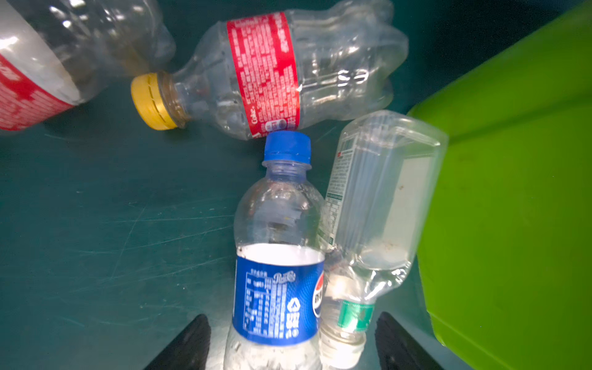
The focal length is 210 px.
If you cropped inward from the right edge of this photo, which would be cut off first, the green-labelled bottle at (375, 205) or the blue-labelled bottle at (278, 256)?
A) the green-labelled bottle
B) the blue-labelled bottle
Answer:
A)
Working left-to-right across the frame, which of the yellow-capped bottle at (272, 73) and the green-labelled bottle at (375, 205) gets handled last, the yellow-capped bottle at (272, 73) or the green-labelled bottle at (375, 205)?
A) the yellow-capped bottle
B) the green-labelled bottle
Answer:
B)
